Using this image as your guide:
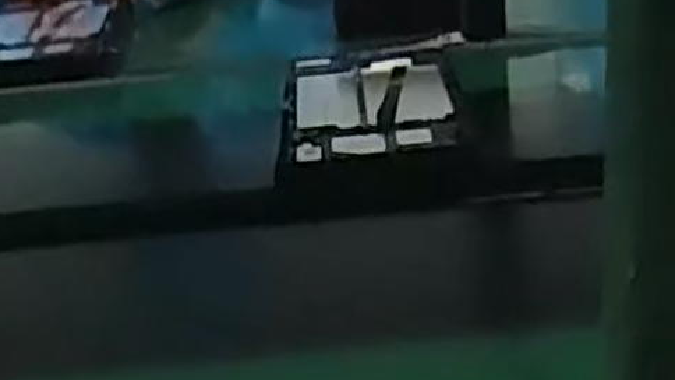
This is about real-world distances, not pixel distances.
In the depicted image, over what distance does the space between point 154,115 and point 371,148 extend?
25.17 inches

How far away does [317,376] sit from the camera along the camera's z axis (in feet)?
1.966

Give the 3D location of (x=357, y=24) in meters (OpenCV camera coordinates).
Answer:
(0.022, -0.175, 1.119)

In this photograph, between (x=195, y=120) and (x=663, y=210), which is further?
(x=195, y=120)

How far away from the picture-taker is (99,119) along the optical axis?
136.9cm

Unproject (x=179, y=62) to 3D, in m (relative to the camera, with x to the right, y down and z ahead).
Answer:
(-0.204, -0.165, 1.383)

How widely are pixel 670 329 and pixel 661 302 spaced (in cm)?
1.3

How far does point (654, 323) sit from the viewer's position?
41.0 centimetres

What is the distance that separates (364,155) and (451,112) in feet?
0.335

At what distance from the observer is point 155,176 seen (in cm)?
141.7

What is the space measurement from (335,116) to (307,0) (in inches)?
20.78

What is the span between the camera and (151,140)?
1401 mm

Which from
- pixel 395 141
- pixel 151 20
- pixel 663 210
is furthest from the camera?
pixel 151 20

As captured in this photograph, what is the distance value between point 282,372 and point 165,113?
2.767 feet

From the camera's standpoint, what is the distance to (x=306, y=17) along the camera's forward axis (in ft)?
4.566

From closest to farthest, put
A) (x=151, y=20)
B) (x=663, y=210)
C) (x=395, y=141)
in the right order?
(x=663, y=210), (x=395, y=141), (x=151, y=20)

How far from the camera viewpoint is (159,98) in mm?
1390

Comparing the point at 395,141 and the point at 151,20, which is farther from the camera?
the point at 151,20

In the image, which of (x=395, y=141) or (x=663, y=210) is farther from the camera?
(x=395, y=141)

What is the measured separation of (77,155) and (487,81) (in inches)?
22.31

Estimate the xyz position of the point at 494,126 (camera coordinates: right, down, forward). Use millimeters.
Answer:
(164, -66, 1095)

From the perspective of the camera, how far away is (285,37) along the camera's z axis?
1.395 m

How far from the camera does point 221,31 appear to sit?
1383 millimetres
